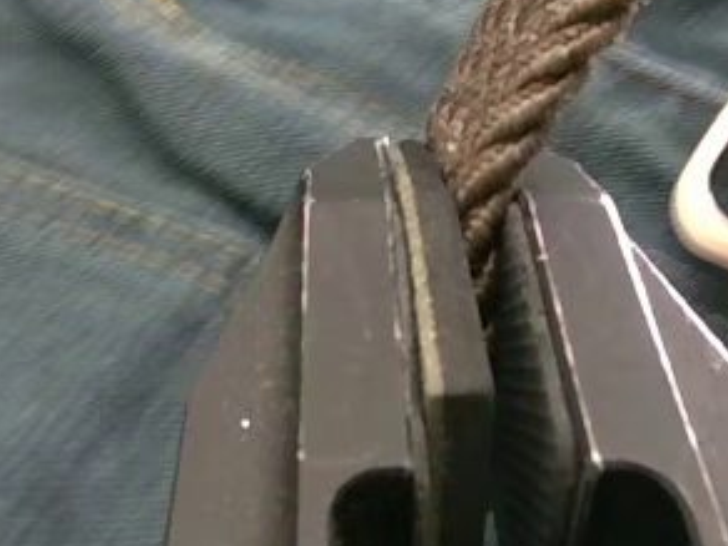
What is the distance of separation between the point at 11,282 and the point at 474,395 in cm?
11.2

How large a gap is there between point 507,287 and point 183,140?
0.333ft

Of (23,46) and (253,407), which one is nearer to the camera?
(253,407)

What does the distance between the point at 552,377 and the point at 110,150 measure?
0.121 m

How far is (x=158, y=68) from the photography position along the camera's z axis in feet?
0.558

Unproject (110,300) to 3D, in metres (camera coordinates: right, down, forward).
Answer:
(-0.040, 0.004, 0.154)

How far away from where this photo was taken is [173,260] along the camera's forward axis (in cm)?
15.8

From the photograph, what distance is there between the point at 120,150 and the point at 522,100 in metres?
0.108

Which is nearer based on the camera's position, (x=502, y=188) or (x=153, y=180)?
(x=502, y=188)

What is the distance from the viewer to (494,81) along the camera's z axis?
78 millimetres

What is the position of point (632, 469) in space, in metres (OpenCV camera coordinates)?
(0.016, 0.011, 0.059)

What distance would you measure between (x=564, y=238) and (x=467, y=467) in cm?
1.9

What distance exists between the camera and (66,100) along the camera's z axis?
0.566 ft

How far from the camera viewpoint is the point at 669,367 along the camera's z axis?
0.212 feet

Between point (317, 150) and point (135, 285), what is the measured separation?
0.120 ft

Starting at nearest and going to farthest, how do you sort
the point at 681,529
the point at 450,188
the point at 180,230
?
the point at 681,529 < the point at 450,188 < the point at 180,230

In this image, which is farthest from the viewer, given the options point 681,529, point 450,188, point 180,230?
point 180,230

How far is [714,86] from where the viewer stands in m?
0.173

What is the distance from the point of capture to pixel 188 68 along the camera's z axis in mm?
170

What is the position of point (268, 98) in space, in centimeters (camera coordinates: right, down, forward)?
(-1.7, -3.0, 16.8)

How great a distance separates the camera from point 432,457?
0.064 metres

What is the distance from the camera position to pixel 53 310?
0.504 feet

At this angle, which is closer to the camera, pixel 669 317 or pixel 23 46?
pixel 669 317
